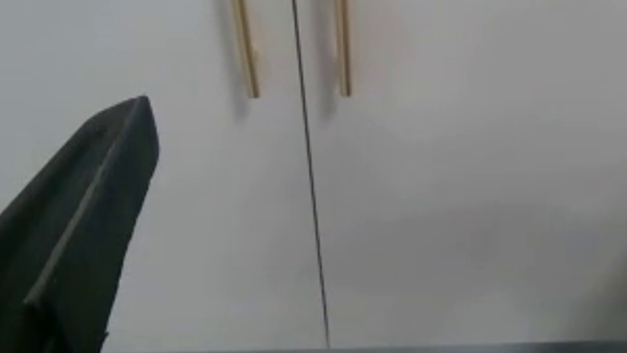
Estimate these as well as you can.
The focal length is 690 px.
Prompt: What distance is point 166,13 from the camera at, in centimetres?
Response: 55.3 centimetres

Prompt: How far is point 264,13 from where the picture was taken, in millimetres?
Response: 555 millimetres

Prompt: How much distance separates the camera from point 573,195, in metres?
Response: 0.704 metres

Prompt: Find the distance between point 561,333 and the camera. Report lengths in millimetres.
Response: 883 millimetres

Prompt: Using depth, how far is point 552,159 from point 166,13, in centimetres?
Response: 39.5 centimetres

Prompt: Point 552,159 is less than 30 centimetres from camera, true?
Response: no

